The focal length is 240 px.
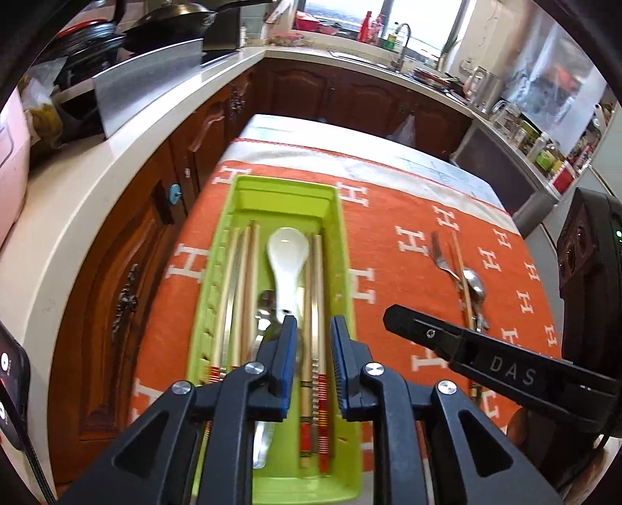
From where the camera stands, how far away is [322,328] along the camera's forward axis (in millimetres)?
214

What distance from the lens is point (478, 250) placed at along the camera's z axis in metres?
0.334

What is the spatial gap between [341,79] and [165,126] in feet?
3.057

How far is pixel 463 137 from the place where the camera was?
98.6 cm

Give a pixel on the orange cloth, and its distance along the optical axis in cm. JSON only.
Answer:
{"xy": [389, 217], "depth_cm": 32.4}

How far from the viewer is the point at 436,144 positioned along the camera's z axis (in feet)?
3.483

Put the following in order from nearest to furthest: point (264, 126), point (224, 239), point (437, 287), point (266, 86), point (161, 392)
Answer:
point (161, 392) < point (224, 239) < point (437, 287) < point (264, 126) < point (266, 86)

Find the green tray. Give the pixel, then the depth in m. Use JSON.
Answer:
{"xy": [342, 249], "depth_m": 0.215}

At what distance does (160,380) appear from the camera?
0.520 ft

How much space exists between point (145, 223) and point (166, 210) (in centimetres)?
6.6

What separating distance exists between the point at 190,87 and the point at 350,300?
43.2cm

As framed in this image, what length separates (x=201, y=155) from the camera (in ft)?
1.511

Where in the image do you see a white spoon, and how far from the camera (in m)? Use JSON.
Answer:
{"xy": [287, 256], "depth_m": 0.236}

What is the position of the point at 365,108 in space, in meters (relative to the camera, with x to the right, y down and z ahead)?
(0.267, -0.739, 0.948)

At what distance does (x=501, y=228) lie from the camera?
15.82 inches

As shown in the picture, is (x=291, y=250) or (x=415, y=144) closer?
(x=291, y=250)

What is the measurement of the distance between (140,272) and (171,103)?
0.833ft

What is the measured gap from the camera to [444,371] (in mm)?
210

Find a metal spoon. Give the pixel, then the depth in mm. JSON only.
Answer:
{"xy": [266, 307], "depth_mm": 209}

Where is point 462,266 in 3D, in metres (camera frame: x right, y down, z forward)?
(0.225, 0.004, 0.302)

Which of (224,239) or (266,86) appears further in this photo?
(266,86)
